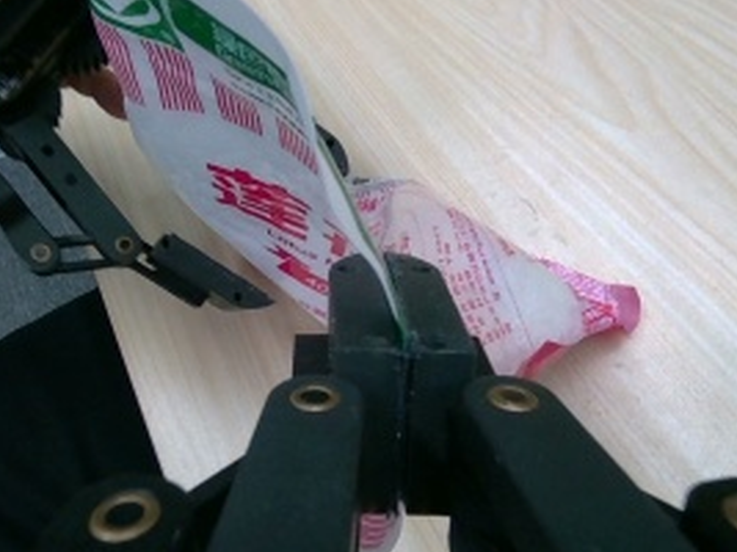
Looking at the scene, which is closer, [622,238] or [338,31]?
[622,238]

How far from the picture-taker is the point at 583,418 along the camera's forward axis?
21.3cm

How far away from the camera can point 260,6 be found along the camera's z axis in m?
0.330

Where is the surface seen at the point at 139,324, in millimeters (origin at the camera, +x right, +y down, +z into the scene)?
(-99, 21, 252)

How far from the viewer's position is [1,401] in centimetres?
32.8

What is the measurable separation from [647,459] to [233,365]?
152mm

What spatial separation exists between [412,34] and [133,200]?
0.532ft

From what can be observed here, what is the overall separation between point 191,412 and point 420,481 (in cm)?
16.8

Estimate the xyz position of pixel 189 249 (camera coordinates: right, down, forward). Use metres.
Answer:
(-0.057, -0.008, 0.187)

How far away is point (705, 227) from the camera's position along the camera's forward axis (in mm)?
239

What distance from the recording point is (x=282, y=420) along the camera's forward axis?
2.71 inches

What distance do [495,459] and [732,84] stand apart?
26.8cm

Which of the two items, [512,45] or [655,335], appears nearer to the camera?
[655,335]

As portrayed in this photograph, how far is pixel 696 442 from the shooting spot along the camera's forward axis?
0.206 meters

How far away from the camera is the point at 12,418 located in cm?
32.2

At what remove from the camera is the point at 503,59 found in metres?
0.289

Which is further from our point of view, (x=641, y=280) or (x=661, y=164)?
(x=661, y=164)

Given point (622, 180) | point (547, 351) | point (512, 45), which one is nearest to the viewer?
point (547, 351)

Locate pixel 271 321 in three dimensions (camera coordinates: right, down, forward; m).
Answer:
(-0.040, 0.019, 0.244)

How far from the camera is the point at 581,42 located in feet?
0.943

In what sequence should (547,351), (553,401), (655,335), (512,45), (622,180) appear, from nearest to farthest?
(553,401) < (547,351) < (655,335) < (622,180) < (512,45)

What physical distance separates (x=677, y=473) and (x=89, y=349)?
30.6 cm

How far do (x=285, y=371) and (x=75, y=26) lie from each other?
0.139m
